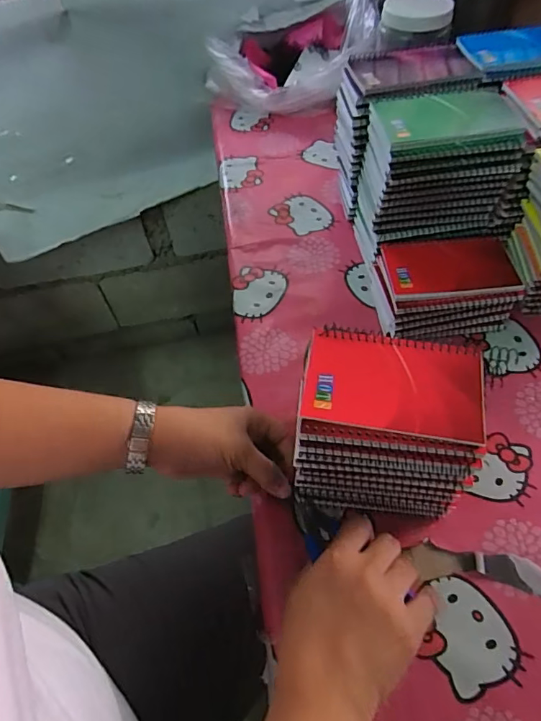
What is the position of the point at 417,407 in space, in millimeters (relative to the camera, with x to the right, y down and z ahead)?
(106, 34, 338)

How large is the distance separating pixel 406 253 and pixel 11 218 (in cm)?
84.7

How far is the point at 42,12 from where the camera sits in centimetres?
78.8

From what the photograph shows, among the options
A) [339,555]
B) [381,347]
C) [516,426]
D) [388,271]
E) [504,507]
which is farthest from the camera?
[388,271]

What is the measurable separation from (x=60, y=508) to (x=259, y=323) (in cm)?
81.3

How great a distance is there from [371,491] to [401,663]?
124 mm

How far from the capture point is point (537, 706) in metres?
0.337

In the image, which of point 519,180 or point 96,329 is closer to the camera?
point 519,180

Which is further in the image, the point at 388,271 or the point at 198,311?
the point at 198,311

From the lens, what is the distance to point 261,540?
1.376ft

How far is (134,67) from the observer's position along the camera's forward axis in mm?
875

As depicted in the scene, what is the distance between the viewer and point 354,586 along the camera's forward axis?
1.010 ft

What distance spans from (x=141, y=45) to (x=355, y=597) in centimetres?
94.9

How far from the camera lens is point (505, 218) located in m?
0.535

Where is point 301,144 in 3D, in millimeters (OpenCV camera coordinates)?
(48, -340, 739)

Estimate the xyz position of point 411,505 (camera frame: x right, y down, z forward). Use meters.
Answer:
(0.118, 0.122, 0.395)

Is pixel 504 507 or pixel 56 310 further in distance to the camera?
pixel 56 310

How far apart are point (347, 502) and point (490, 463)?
0.472 feet

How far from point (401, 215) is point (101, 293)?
926 millimetres

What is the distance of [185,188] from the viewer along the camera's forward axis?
3.381 feet

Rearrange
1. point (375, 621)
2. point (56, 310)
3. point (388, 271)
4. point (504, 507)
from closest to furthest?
point (375, 621) < point (504, 507) < point (388, 271) < point (56, 310)

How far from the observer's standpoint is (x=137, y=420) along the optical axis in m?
0.362

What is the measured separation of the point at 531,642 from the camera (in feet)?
1.174
